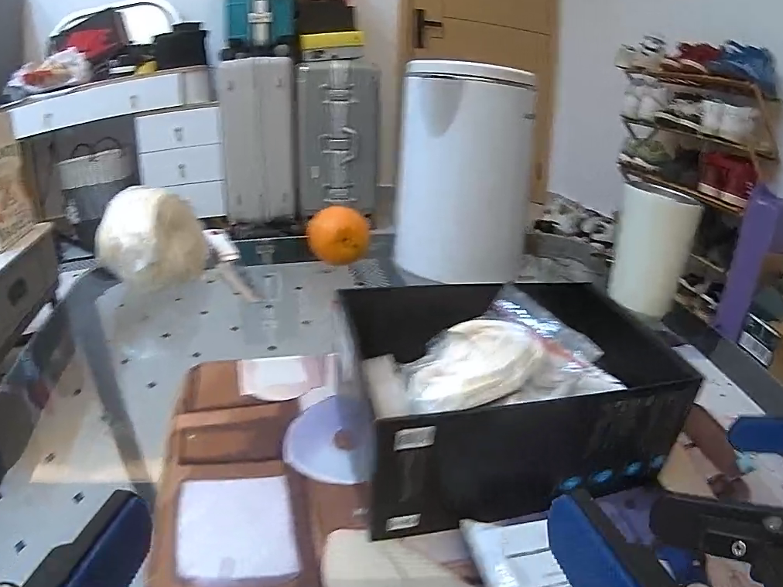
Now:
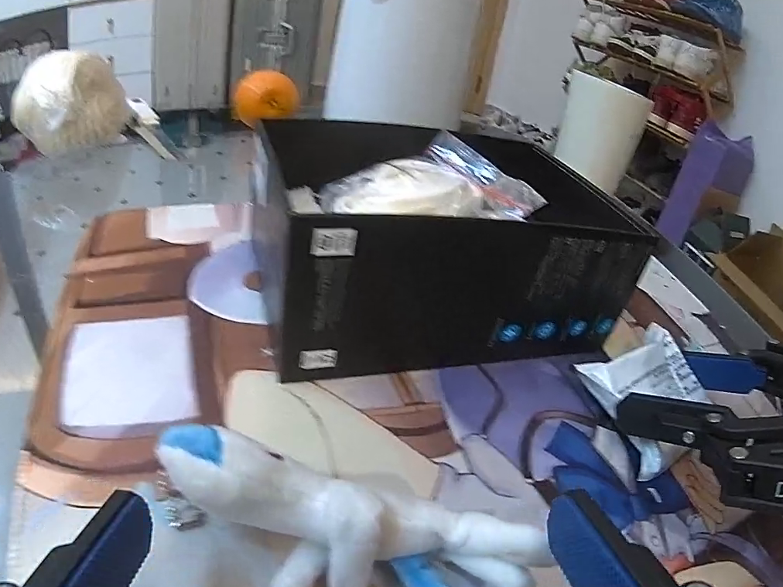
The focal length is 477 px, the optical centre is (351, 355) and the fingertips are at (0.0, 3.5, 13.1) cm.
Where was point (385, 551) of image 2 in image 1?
out of view
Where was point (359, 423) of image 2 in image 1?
[439, 576]
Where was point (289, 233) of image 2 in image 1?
[376, 432]
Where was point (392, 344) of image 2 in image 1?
[467, 505]
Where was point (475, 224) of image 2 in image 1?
[533, 407]
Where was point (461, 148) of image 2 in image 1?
[524, 300]
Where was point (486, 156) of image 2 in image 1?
[546, 306]
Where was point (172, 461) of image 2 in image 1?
out of view
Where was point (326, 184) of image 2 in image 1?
[402, 359]
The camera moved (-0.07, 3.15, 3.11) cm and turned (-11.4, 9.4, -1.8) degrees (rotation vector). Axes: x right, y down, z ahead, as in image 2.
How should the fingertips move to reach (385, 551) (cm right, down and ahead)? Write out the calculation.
Match in image 1: out of view, so can't triangulate
Depth ≈ 11.9 cm
Right of the camera ≈ 0.9 cm
Down from the camera ≈ 5.2 cm
From the fingertips = (right, down, depth) − fingertips = (0.9, 5.2, 11.9) − (0.0, 3.5, 13.1) = (0.9, 1.7, -1.2) cm
If I closed now, would that point be between the fingertips? maybe
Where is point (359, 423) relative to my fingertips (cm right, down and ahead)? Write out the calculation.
Match in image 1: (439, 576)
Lens distortion: too large to triangulate
Depth ≈ 17.8 cm
Right of the camera = (x − centre x) × depth / focal length = (359 − 351) × 17.8 / 477 = 0.3 cm
Down from the camera = (y − centre y) × depth / focal length = (423 − 355) × 17.8 / 477 = 2.5 cm
From the fingertips = (right, down, depth) − fingertips = (0.3, 2.5, 17.8) − (0.0, 3.5, 13.1) = (0.3, -1.0, 4.7) cm
If I closed now, would that point be between the fingertips? no
